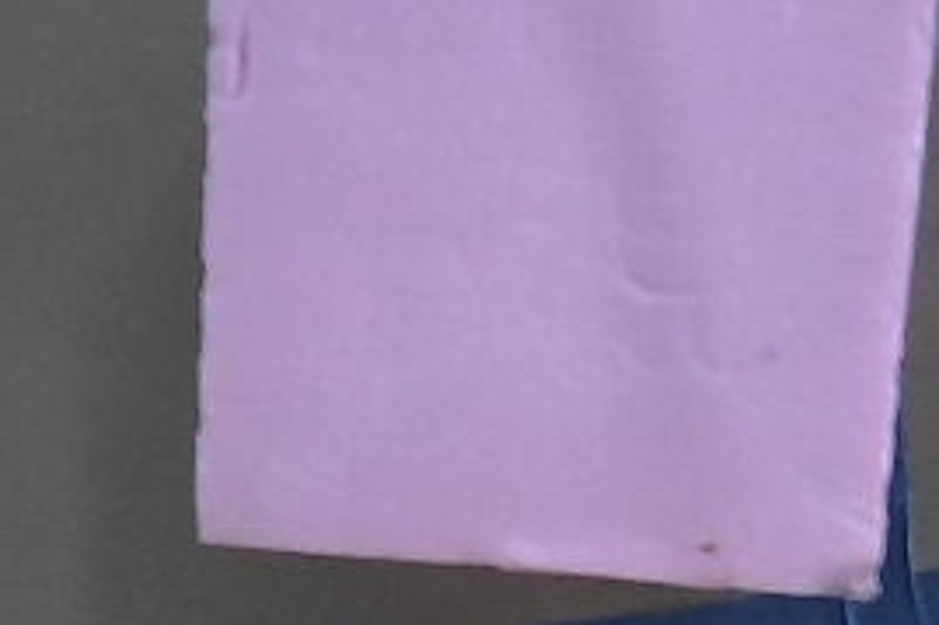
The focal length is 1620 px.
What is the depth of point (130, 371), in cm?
20.5
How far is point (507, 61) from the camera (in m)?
0.141
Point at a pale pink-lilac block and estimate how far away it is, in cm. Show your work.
Pixel: (556, 274)
Endpoints: (203, 206), (911, 248)
Size in pixels = √((911 - 203)² + (248 - 206)²) = 709 px
Real size ≈ 6.2 cm
Depth = focal length × real size / size in pixels = 1620 × 6.2 / 709 = 14.2 cm
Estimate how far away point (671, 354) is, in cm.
14.4
